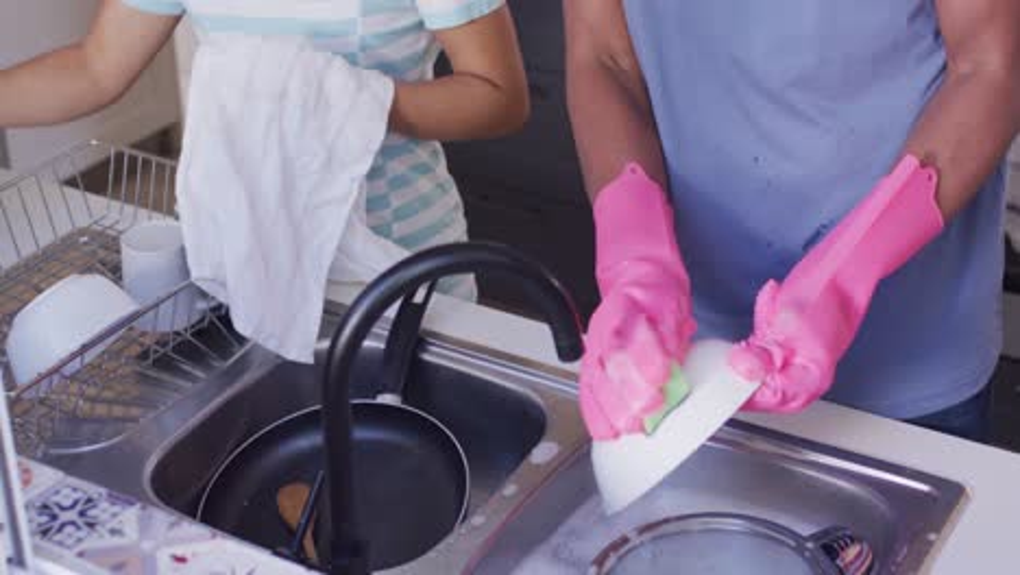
The distance from the camera to the pan handle located at 404,345 comes out to 7.2 ft.
The distance from the camera to the stainless steel sink located at 430,388 comes out to 7.3 ft.
The distance from the camera to the white dish towel located at 277,184 comes out to 7.2 ft.
The distance from the camera to the green sponge located at 670,399 comes out to 5.9 ft.
The distance from the camera to pixel 563,475 comes out to 6.7 ft.
The distance from the camera to the pink rubber glove located at 633,308 comes out to 6.3 ft.
The segment joining the pink rubber glove located at 633,308 and the pan handle located at 404,345 has a length of 1.2 ft.
